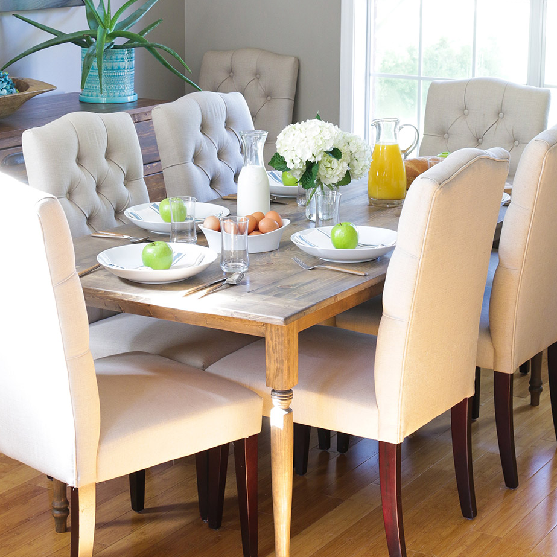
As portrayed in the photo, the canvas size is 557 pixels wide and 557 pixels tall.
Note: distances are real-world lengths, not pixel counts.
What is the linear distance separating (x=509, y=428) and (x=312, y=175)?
872 mm

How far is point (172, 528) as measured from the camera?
89.2 inches

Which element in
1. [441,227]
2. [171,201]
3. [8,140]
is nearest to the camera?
[441,227]

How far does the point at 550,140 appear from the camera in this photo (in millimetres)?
2200

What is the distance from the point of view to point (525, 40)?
12.1ft

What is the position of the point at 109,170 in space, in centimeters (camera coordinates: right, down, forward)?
(-51, -33, 270)

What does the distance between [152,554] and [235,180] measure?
1544mm

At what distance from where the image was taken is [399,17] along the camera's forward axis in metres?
3.99

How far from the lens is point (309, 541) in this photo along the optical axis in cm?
221

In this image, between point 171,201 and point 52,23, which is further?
point 52,23

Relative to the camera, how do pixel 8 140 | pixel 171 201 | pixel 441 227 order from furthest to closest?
pixel 8 140
pixel 171 201
pixel 441 227

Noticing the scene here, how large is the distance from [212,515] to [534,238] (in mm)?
1074

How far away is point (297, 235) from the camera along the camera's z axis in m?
2.28

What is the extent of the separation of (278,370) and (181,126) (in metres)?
1.35

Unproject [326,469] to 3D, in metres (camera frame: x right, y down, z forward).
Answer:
(0.14, 0.55, 2.60)

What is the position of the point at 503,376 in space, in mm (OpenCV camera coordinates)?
(610, 267, 2427)

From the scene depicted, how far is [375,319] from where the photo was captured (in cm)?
256

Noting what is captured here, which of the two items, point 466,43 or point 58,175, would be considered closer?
point 58,175

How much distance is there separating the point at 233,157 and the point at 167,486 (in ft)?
4.12

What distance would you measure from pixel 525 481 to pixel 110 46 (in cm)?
242

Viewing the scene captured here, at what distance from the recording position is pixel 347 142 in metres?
2.49

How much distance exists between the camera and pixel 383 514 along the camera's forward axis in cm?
211
